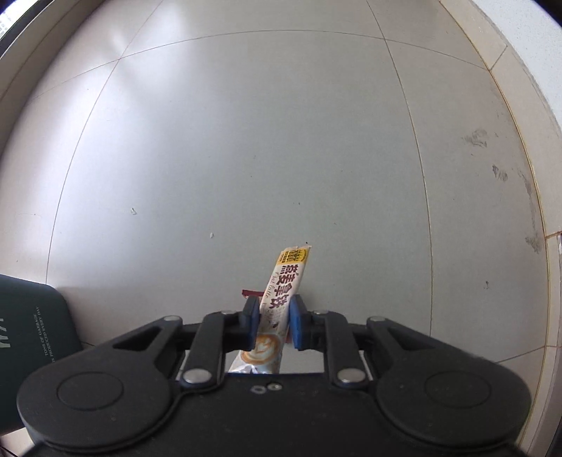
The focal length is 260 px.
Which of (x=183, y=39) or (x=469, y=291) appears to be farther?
(x=183, y=39)

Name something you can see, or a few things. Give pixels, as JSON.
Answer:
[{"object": "sachet", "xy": [281, 299]}]

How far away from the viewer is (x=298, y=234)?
0.295m

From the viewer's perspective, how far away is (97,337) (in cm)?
29.1

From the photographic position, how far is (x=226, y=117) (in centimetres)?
32.8

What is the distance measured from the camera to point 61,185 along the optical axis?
1.092ft

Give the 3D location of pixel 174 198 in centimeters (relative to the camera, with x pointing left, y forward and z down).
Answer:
(12.6, 31.3, -6.4)

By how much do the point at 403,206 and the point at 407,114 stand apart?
15.0 cm

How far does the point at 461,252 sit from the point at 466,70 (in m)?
0.397

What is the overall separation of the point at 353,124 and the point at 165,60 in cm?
35.7

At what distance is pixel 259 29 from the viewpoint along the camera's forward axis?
1.201 feet

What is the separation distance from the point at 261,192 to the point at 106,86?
40.4cm

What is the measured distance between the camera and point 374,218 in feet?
0.963

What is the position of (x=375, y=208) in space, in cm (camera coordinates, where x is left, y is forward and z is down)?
(-11.9, 29.6, -4.9)

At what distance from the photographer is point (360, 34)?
0.355 meters

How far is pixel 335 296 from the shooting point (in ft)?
0.916
